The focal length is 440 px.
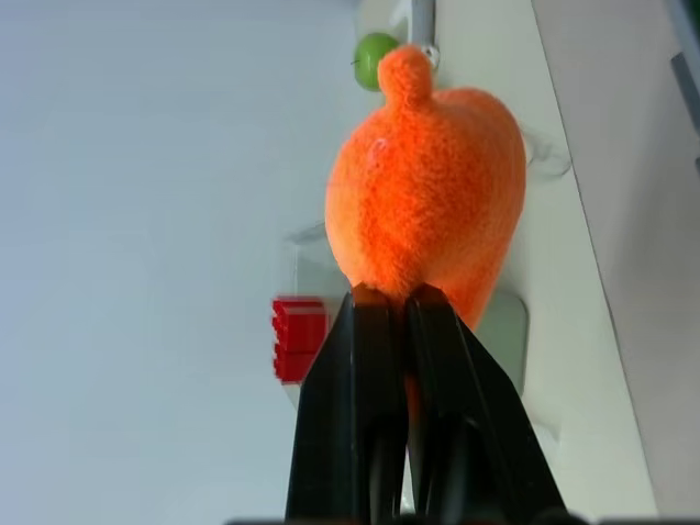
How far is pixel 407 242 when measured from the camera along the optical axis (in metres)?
0.085

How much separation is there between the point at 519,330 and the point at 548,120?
160mm

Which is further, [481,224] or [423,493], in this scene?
[481,224]

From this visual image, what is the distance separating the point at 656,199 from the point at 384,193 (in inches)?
8.83

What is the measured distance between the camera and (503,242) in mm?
106

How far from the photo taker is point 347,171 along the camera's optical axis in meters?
0.091

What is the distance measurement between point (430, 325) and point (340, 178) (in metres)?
0.038

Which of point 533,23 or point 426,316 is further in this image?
point 533,23

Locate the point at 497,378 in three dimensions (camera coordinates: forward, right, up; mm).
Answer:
(68, 23, -18)

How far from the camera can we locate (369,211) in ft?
0.284

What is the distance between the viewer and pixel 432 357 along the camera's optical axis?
68mm

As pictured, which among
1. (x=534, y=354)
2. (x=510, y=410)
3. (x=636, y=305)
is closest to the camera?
(x=510, y=410)

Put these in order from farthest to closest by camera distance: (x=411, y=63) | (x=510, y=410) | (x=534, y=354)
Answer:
(x=534, y=354)
(x=411, y=63)
(x=510, y=410)

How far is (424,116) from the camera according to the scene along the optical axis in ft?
0.281

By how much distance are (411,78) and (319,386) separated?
61 millimetres

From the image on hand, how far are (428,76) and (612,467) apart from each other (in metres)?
0.277

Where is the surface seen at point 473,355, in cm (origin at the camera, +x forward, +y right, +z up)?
(7.1, 2.0, -1.5)

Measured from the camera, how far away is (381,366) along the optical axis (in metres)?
0.068

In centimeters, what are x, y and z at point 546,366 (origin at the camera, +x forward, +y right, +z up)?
(31.5, 14.4, -7.6)

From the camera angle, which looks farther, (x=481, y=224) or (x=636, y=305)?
(x=636, y=305)

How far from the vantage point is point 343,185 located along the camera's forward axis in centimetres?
9.2

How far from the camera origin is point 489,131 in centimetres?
9.1

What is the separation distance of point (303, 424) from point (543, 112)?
336 millimetres
